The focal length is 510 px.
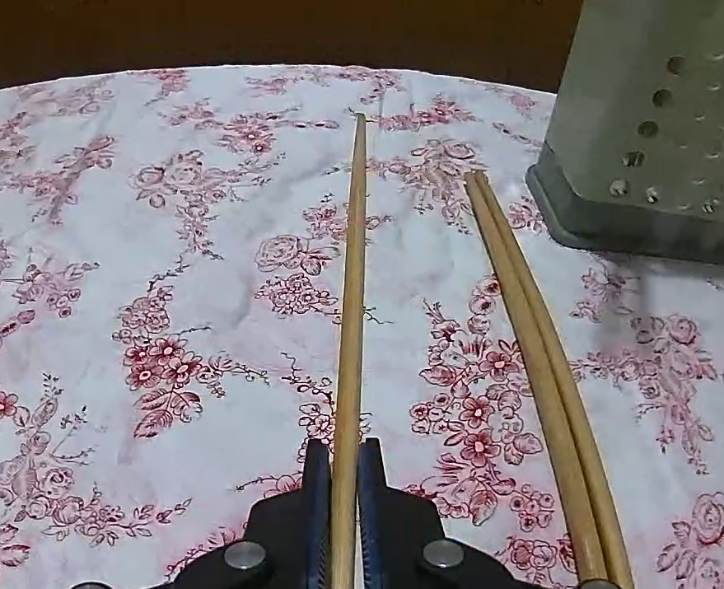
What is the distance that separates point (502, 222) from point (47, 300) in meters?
0.18

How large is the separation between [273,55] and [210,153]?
1.19 meters

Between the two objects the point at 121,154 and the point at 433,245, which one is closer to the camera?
the point at 433,245

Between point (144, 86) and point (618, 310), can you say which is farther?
point (144, 86)

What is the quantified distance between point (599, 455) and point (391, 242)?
10.6 cm

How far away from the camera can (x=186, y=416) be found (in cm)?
13.3

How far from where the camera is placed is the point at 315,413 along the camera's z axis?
13.9cm

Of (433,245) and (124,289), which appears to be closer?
(124,289)

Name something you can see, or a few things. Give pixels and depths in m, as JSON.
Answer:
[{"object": "desk", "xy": [14, 287], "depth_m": 0.158}, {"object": "single chopstick", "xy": [351, 320], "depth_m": 0.161}]

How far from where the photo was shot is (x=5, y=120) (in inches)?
9.74

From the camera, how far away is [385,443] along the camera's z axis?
135 mm

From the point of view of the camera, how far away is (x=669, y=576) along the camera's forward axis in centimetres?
10.9

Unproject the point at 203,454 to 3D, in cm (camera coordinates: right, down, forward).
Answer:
(-4.2, 4.2, 12.6)

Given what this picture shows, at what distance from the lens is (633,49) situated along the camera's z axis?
5.54 inches

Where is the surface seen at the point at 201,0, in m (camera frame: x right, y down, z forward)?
(-0.405, -0.770, 1.114)

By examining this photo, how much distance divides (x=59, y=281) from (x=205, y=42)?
128.0cm

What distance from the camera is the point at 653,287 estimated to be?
191mm

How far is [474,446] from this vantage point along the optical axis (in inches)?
5.31
